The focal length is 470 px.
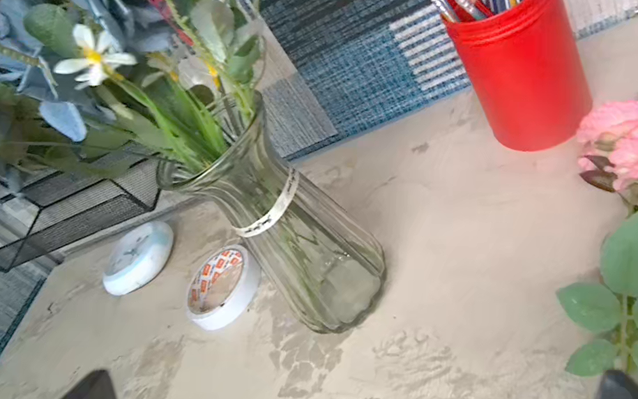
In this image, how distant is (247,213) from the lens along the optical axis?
0.388 meters

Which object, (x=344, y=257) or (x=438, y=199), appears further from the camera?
(x=438, y=199)

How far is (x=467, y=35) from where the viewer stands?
1.283 ft

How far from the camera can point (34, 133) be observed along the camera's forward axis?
0.356m

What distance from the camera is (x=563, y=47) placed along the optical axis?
1.307ft

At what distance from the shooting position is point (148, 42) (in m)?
0.280

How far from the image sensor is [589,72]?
0.483m

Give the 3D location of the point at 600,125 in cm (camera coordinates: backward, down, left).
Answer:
(-36.0, -5.7, -23.3)

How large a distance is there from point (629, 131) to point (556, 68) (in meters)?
0.093

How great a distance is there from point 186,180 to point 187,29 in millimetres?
107

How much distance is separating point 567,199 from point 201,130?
0.320 meters

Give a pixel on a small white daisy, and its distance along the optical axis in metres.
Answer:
[91, 56], 0.274 metres

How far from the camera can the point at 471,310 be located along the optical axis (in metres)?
0.404

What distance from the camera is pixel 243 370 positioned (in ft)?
1.696

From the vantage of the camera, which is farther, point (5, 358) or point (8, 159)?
point (5, 358)

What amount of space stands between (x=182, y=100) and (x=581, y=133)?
1.068 feet

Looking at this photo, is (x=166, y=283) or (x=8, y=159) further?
(x=166, y=283)

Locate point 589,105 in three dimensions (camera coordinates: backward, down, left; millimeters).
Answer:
(-448, -90, -279)
